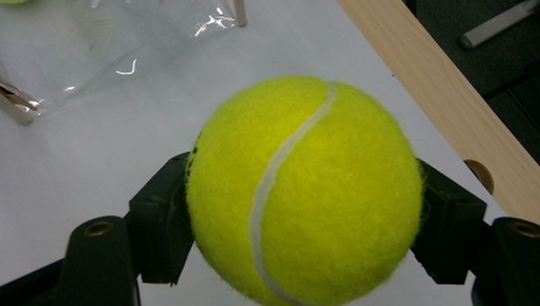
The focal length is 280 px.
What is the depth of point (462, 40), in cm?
112.2
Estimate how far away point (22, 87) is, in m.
0.259
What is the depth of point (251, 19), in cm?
30.5
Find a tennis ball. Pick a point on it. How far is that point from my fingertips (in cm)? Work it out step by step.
Where the fingertips would meet: at (291, 168), depth ≈ 11.2 cm
Tennis ball: at (305, 182), depth ≈ 5.7 cm
Forward = object depth − fingertip depth = 5.7 − 11.2 = -5.5 cm
Right of the fingertips ≈ -0.2 cm
Down from the fingertips ≈ 0.0 cm
Straight-line distance = √(forward² + right² + down²) = √((-5.5)² + (-0.2)² + 0.0²) = 5.5 cm
